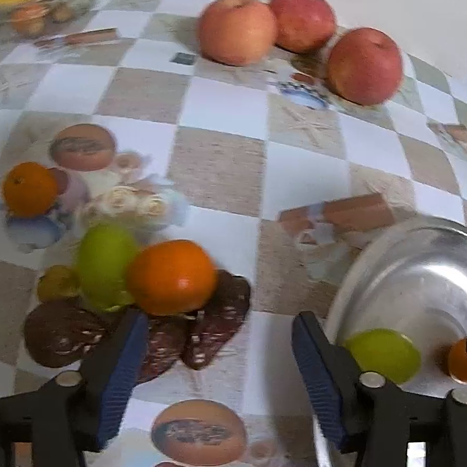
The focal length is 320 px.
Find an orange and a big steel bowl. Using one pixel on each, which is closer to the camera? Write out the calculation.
Orange: at (171, 277), depth ≈ 13.6 cm
Big steel bowl: at (428, 279), depth ≈ 21.6 cm
Depths: 13.6 < 21.6
Answer: orange
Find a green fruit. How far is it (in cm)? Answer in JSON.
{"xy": [109, 249], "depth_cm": 15.9}
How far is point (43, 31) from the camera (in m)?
0.28
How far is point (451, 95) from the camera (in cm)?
33.4
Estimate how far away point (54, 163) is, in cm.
21.2
